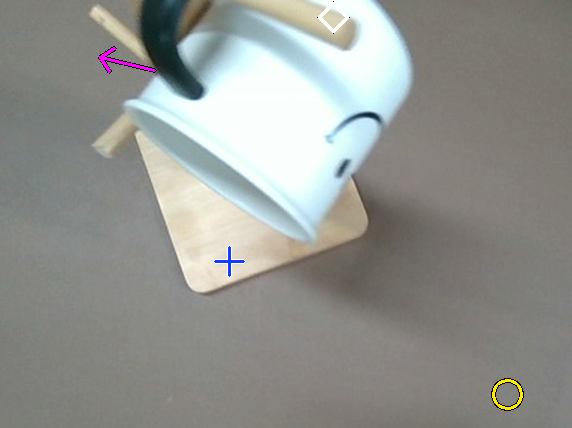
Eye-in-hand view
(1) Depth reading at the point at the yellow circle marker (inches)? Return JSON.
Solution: {"result_in": 18.0}
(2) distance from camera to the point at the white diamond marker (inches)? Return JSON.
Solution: {"result_in": 6.7}
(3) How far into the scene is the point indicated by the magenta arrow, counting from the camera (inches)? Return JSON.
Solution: {"result_in": 21.5}
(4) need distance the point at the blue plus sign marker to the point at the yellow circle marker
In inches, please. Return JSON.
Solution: {"result_in": 10.2}
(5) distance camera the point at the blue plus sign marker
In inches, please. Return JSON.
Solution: {"result_in": 19.3}
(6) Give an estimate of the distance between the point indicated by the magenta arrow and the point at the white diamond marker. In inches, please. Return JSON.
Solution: {"result_in": 16.7}
